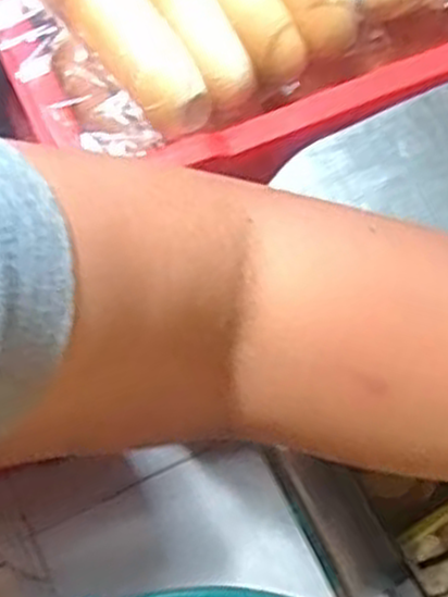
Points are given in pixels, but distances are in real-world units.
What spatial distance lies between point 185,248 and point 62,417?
5.1cm

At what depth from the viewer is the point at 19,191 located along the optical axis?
186 millimetres

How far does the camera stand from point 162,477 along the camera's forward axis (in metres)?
1.163

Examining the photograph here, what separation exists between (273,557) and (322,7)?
815mm

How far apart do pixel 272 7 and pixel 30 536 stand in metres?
0.846

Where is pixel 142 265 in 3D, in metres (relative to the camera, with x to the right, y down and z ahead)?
(-0.019, -0.008, 0.205)

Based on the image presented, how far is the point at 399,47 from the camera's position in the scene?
577mm

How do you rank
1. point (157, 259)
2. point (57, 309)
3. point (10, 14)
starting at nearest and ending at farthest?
point (57, 309)
point (157, 259)
point (10, 14)

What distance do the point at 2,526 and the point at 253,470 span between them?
343mm

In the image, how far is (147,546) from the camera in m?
1.167

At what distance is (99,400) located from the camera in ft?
0.676

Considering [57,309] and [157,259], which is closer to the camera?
[57,309]

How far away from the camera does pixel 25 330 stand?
181 mm

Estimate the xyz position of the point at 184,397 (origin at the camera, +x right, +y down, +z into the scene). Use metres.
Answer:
(-0.011, 0.026, 0.228)

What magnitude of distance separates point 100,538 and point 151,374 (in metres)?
1.009

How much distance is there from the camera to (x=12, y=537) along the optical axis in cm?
114.9

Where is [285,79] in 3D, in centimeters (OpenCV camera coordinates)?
(4.0, -14.4, 55.8)

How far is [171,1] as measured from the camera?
524 millimetres

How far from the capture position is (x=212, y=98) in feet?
1.748

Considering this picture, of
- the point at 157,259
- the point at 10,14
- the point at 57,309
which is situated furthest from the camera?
the point at 10,14

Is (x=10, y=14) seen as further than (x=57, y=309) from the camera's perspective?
Yes

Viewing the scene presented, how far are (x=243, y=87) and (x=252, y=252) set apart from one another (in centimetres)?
34.2
